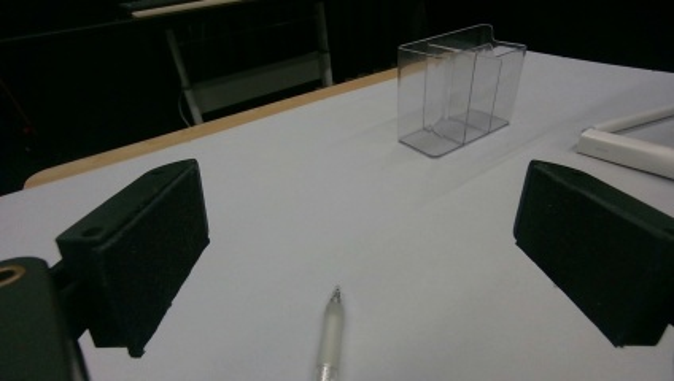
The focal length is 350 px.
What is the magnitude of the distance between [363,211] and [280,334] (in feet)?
0.413

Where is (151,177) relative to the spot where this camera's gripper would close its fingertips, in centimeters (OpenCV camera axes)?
(-4.8, 0.1, -2.7)

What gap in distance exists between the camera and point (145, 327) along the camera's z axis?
0.226 ft

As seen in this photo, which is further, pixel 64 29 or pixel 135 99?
pixel 135 99

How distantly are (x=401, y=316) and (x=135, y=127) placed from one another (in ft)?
6.655

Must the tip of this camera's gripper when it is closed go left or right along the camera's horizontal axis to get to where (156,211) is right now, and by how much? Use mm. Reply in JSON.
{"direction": "left", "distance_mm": 42}

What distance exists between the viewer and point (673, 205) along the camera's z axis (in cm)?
26.4

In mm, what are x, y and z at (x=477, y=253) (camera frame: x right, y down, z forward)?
(100, 44, 245)

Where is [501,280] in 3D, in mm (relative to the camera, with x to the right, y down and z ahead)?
(107, 58, 223)

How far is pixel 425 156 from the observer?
36.4 centimetres

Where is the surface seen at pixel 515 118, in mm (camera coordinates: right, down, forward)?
(216, -88, 415)

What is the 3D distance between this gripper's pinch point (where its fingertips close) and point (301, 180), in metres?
0.244

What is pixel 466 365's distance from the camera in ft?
0.591

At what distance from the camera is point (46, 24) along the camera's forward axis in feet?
3.526

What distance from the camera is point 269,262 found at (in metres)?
0.258

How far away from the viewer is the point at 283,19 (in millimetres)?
2199

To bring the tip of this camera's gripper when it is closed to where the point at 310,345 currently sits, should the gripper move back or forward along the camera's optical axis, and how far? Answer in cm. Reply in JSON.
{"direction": "forward", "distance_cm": 9.2}

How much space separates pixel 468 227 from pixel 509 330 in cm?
8.9

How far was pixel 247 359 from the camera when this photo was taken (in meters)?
0.196

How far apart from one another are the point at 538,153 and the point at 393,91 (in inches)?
9.60

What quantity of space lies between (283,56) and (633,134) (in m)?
2.241

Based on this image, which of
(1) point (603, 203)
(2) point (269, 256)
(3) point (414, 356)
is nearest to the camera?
(1) point (603, 203)

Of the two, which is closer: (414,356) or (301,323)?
(414,356)

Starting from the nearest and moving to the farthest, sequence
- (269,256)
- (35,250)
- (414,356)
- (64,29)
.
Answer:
1. (414,356)
2. (269,256)
3. (35,250)
4. (64,29)

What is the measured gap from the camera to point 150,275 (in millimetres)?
70

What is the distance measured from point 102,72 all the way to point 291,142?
5.670ft
